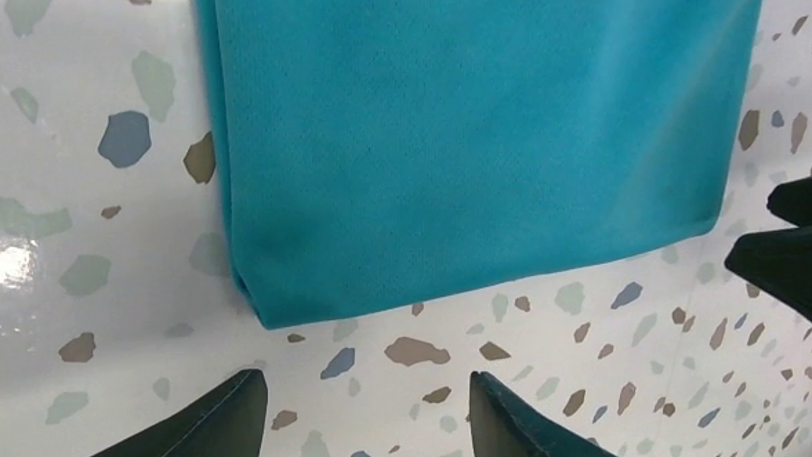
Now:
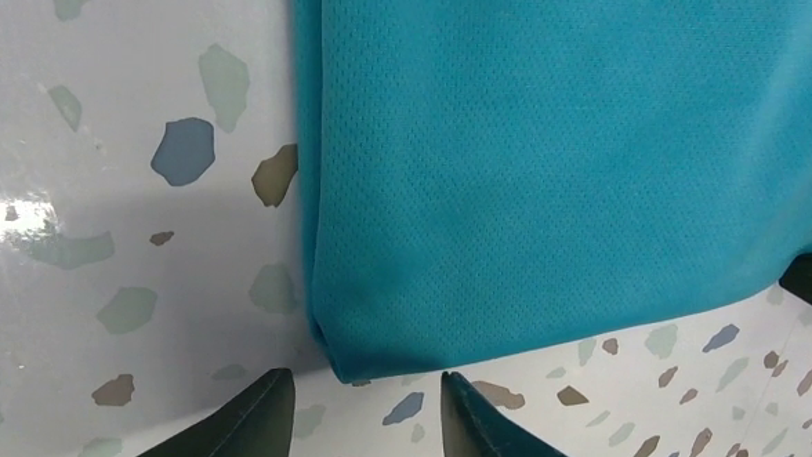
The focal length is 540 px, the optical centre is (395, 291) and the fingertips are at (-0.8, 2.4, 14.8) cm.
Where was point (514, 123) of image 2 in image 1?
[389, 100]
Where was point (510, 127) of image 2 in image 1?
[386, 104]
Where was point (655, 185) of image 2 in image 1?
[517, 148]
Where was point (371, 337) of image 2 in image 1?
[289, 290]
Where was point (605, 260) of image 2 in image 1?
[484, 214]
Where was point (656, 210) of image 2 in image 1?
[521, 170]
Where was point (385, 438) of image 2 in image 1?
[325, 392]
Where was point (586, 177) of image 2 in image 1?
[457, 144]
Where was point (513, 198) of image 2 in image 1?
[396, 164]
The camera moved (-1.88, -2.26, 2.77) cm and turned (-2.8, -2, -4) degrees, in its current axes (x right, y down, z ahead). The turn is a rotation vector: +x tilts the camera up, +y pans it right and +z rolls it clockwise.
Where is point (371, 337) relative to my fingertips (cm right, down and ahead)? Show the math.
Match in image 1: (289, 290)
Lens distortion: small
Corrected for the turn = (289, 290) rotated by (2.8, 2, 4) degrees = (310, 257)
Shift in y = 257 − 337 = -80 px
Pixels from centre = 257 − 291 = -34 px
Depth = (focal length × move down − pixels from centre × move ahead) / shift = (540 × (-2.26) − (-34) × 2.77) / (-80) = (-1220.4 − (-94.18)) / (-80) = -1126.22 / (-80) = 14.1 cm
Right of the camera = (x − centre x) × depth / focal length = (371 − 395) × 14.1 / 540 = -0.6 cm
Down from the camera = (y − centre y) × depth / focal length = (337 − 291) × 14.1 / 540 = 1.2 cm
From the fingertips = (right, down, depth) − fingertips = (-0.6, 1.2, 14.1) − (-0.8, 2.4, 14.8) = (0.2, -1.2, -0.7) cm
Would closing now pinch that exact spot? maybe
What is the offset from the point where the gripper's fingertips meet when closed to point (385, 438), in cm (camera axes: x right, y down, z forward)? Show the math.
Match in image 1: (325, 392)
Lens distortion: small
Corrected for the turn = (325, 392) rotated by (2.8, 2, 4) degrees = (339, 360)
Shift in y = 360 − 438 = -78 px
Pixels from centre = 360 − 291 = 69 px
Depth = (focal length × move down − pixels from centre × move ahead) / shift = (540 × (-2.26) − 69 × 2.77) / (-78) = (-1220.4 − 191.13) / (-78) = -1411.53 / (-78) = 18.1 cm
Right of the camera = (x − centre x) × depth / focal length = (385 − 395) × 18.1 / 540 = -0.3 cm
Down from the camera = (y − centre y) × depth / focal length = (438 − 291) × 18.1 / 540 = 4.9 cm
From the fingertips = (right, down, depth) − fingertips = (-0.3, 4.9, 18.1) − (-0.8, 2.4, 14.8) = (0.5, 2.5, 3.3) cm
Would closing now pinch that exact spot? no
